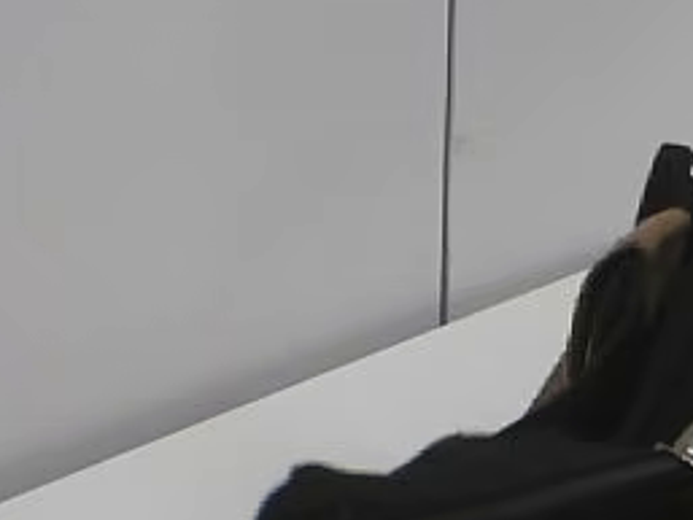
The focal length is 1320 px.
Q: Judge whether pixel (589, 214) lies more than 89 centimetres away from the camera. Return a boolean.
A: false
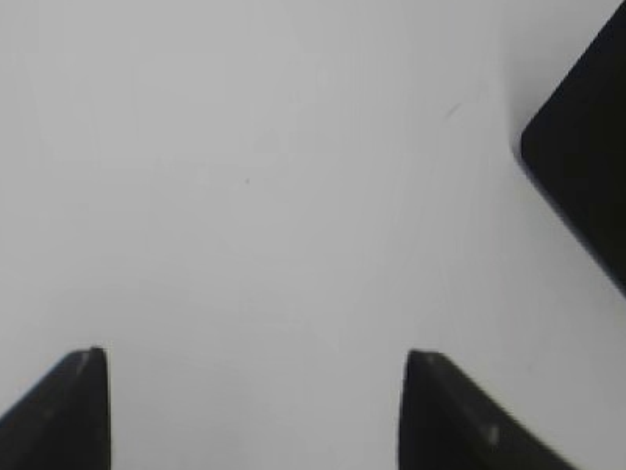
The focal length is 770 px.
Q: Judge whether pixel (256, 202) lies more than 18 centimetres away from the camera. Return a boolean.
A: true
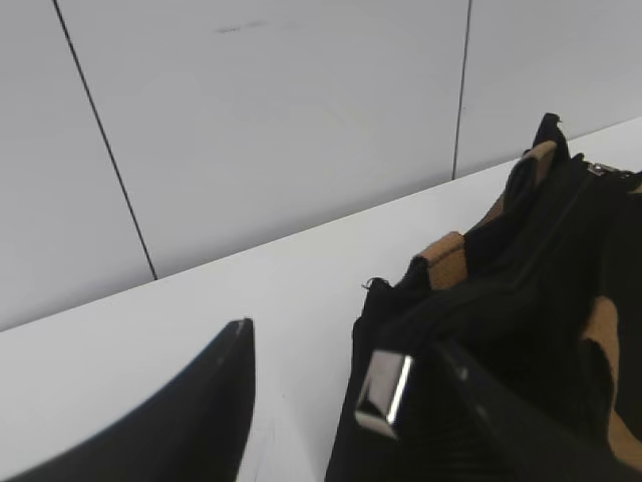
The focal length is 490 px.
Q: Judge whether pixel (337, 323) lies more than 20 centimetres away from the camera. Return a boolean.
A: true
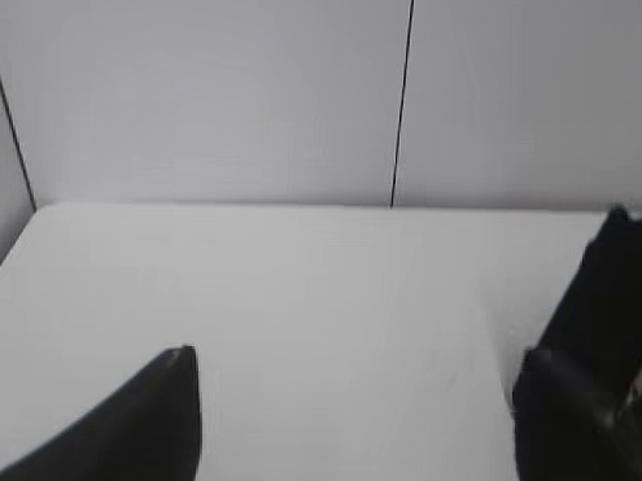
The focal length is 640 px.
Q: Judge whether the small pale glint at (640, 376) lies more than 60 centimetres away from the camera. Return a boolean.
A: false
